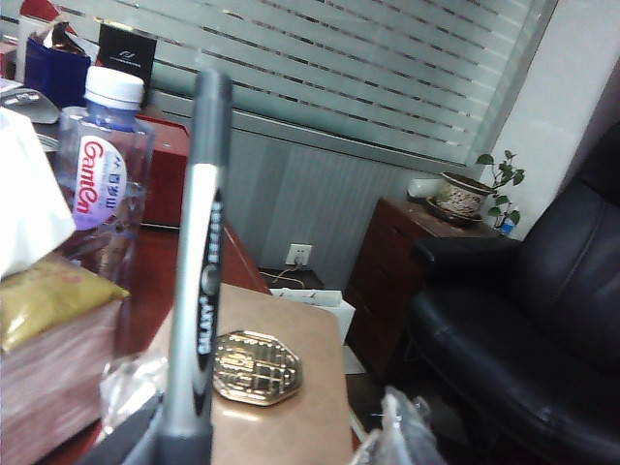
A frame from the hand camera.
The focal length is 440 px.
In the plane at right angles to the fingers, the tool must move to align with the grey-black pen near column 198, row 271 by 1.3 centimetres left and 3.4 centimetres up.
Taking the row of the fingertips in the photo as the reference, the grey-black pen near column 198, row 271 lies above it.
